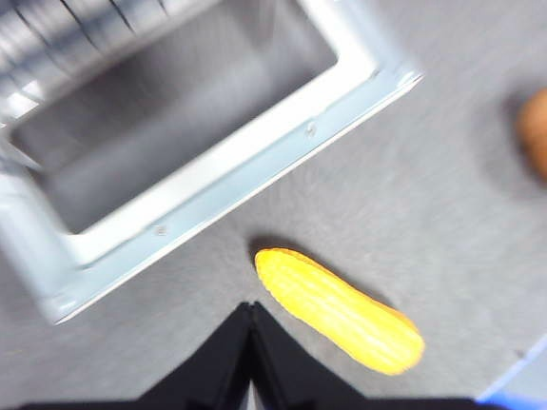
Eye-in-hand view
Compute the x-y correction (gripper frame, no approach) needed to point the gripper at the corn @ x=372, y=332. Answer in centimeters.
8.4 cm right; 10.1 cm down
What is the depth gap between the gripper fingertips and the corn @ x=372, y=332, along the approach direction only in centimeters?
15.1 cm
